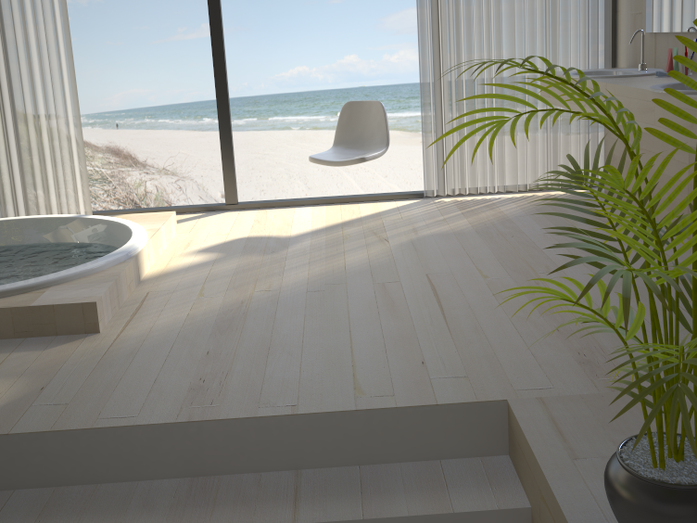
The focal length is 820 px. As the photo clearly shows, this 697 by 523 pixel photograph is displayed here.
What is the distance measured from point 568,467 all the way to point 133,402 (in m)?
1.29

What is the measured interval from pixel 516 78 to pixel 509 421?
3114 millimetres

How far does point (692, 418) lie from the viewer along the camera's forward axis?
222 centimetres

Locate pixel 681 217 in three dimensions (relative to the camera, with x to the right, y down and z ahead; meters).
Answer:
(0.71, -0.09, 1.73)

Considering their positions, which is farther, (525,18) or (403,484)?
(525,18)

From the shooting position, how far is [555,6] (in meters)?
4.86

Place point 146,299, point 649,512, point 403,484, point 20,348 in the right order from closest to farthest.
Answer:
point 649,512, point 403,484, point 20,348, point 146,299

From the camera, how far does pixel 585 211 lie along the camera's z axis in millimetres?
1675

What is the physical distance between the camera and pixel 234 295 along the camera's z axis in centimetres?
352

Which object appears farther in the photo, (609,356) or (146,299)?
(146,299)

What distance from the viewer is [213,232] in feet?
15.4

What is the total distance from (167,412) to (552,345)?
127 cm

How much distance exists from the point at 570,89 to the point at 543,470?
0.97 meters

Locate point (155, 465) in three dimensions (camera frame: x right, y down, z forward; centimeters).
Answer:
(-56, 58, 242)

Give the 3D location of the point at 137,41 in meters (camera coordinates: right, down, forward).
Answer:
(-3.75, -3.92, 14.39)

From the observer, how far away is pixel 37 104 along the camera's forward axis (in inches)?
194

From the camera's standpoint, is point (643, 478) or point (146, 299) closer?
point (643, 478)

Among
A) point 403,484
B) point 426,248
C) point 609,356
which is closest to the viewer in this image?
point 403,484

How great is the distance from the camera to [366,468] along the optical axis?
2.42 m

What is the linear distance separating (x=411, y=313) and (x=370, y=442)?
827mm

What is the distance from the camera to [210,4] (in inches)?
194

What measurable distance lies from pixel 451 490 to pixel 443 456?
0.16 meters

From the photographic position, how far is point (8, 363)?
2914mm
